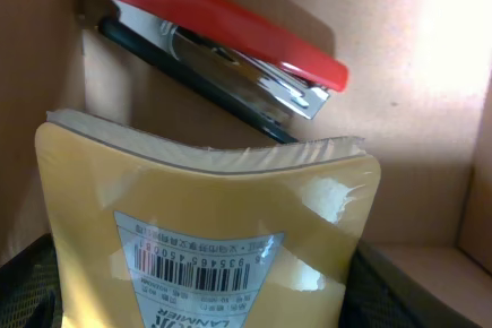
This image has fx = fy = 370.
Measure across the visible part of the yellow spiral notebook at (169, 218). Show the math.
True size ~ 6.7 cm
Edges: (50, 218), (365, 218)
Apparent size = 365 - 50 = 315 px
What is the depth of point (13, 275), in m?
0.071
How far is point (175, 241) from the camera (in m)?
0.070
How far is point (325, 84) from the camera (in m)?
0.147
